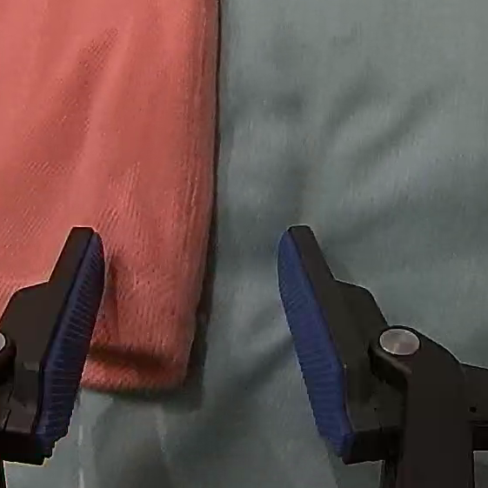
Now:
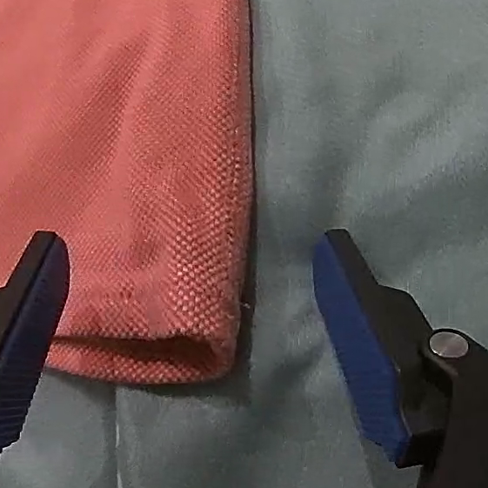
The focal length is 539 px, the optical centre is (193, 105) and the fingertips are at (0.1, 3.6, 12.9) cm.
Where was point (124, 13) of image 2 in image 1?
[97, 7]
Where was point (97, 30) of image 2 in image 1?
[71, 25]
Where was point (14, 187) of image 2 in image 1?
out of view
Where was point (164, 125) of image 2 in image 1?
[131, 131]
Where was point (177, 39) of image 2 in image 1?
[147, 38]
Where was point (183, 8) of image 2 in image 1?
[153, 4]
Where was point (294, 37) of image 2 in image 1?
[262, 40]
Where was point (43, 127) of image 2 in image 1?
[17, 125]
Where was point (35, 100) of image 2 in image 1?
[10, 96]
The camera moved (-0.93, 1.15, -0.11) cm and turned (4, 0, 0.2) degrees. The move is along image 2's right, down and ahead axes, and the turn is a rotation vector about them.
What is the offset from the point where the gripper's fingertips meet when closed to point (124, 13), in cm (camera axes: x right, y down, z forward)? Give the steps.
Same point in image 1: (97, 7)
Lens distortion: small
With the camera's turn undone = (97, 7) rotated by (-4, 0, -0.2) degrees = (98, 46)
Disparity in y = 46 - 13 = 33 px
Pixels from centre = 46 - 105 = -59 px
Depth = (focal length * move down - pixels from centre * move ahead) / disparity = (539 * 1.15 - (-59) * (-0.11)) / 33 = (619.85 - 6.49) / 33 = 613.36 / 33 = 18.6 cm
Right of the camera = (x - centre x) * depth / focal length = (124 - 193) * 18.6 / 539 = -2.4 cm
Down from the camera = (y - centre y) * depth / focal length = (13 - 105) * 18.6 / 539 = -3.2 cm
From the fingertips = (right, down, depth) - fingertips = (-2.4, -3.2, 18.6) - (0.1, 3.6, 12.9) = (-2.5, -6.8, 5.7) cm
Between the fingers? no
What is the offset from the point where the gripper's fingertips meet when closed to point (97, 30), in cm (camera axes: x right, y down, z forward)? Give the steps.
Same point in image 1: (71, 25)
Lens distortion: small
With the camera's turn undone = (71, 25) rotated by (-4, 0, -0.2) degrees = (72, 64)
Disparity in y = 64 - 30 = 34 px
Pixels from centre = 64 - 105 = -41 px
Depth = (focal length * move down - pixels from centre * move ahead) / disparity = (539 * 1.15 - (-41) * (-0.11)) / 34 = (619.85 - 4.51) / 34 = 615.34 / 34 = 18.1 cm
Right of the camera = (x - centre x) * depth / focal length = (97 - 193) * 18.1 / 539 = -3.2 cm
Down from the camera = (y - centre y) * depth / focal length = (30 - 105) * 18.1 / 539 = -2.5 cm
From the fingertips = (right, down, depth) - fingertips = (-3.2, -2.5, 18.1) - (0.1, 3.6, 12.9) = (-3.3, -6.1, 5.2) cm
Between the fingers? no
